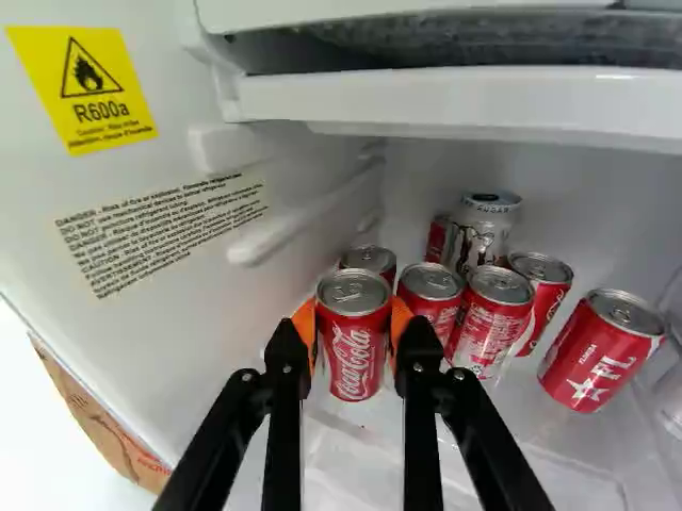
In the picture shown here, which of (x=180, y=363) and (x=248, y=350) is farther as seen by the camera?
(x=248, y=350)

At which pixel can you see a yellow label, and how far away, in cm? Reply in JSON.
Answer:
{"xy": [82, 87], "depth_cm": 7.4}

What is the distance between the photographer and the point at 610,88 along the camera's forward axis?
0.07 metres

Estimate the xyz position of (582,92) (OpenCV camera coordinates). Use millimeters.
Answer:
(65, -49, 69)

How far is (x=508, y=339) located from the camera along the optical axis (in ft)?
0.73

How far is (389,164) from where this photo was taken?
14.06 inches

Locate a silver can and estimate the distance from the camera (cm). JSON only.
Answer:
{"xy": [485, 230], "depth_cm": 24.4}

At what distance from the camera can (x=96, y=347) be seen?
0.306 feet

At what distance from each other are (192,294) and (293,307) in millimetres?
97

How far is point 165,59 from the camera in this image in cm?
9.2

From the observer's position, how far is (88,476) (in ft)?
1.56

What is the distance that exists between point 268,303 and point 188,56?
138 millimetres

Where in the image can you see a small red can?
[353, 346]

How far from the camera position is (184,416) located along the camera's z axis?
5.39 inches

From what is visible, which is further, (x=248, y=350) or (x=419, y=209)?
(x=419, y=209)

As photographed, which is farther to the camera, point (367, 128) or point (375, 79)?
point (367, 128)

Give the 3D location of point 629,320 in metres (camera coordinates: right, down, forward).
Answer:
(0.205, 0.041, 0.184)

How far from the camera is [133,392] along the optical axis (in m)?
0.11

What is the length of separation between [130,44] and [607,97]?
148 millimetres

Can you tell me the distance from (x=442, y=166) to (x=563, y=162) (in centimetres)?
13.2

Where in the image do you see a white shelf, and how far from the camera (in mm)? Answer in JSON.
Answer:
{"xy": [449, 100], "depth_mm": 83}
